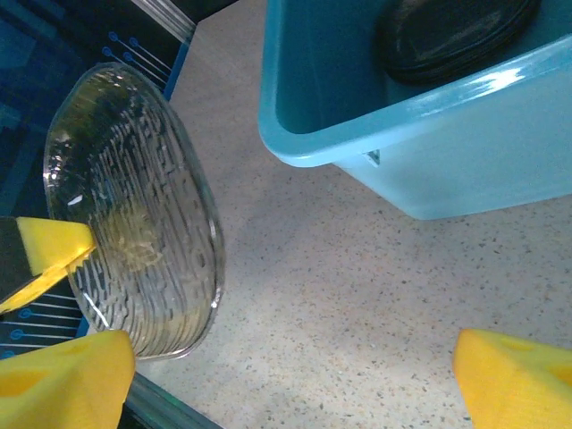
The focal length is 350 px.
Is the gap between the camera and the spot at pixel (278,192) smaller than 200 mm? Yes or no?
no
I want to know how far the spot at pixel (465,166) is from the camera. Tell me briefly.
Somewhere near 215 mm.
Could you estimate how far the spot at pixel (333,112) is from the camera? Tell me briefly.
That's 270 mm.
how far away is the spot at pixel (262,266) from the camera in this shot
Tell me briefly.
I'd say 422 mm.
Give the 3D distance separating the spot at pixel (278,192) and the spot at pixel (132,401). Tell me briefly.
Somewhere around 333 mm.
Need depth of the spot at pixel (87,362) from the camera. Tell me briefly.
Its depth is about 75 mm.
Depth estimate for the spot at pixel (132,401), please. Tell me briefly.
453 mm or so.
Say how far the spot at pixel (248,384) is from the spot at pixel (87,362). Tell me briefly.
The distance is about 336 mm.
